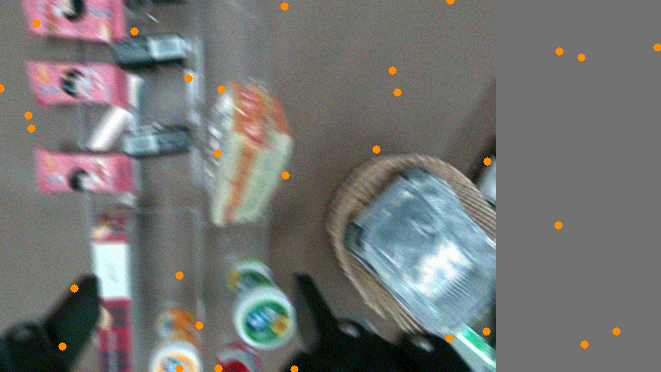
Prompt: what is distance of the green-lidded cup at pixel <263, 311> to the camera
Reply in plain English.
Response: The camera's distance to the green-lidded cup at pixel <263, 311> comes out to 303 mm.

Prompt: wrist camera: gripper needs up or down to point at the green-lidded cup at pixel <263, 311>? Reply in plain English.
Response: In the wrist camera frame, the gripper points at the green-lidded cup at pixel <263, 311> by going down.

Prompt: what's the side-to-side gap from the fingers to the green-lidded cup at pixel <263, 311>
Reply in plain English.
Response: To be in line with the green-lidded cup at pixel <263, 311>, the fingertips should slide 48 mm to the right.

